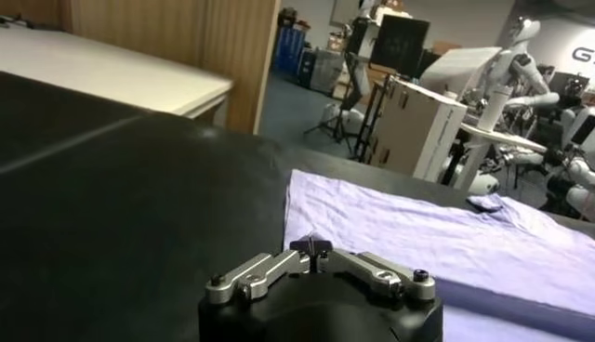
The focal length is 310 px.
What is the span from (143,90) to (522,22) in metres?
2.940

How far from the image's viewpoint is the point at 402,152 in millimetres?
1471

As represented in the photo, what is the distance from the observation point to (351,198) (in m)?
0.433

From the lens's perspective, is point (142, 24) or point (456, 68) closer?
point (142, 24)

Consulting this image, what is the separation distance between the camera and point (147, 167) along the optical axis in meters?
0.377

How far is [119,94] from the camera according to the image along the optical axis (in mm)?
628

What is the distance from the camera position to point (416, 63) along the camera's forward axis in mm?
1970

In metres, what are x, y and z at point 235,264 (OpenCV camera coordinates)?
(-0.055, 0.081, 0.268)

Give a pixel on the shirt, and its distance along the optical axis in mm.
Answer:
[437, 232], 405 mm

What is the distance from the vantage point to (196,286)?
237 millimetres

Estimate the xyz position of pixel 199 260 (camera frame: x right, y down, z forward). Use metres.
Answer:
(-0.085, 0.076, 0.262)

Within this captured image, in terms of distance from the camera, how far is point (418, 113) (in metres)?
1.361

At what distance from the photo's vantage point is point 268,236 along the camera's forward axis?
12.41 inches

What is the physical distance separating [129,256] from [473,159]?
1554 mm

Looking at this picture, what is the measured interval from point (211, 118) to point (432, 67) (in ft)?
7.723

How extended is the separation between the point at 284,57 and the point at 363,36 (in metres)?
4.378

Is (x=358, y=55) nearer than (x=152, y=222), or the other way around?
(x=152, y=222)

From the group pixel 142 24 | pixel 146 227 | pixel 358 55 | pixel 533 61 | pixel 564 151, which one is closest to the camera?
pixel 146 227
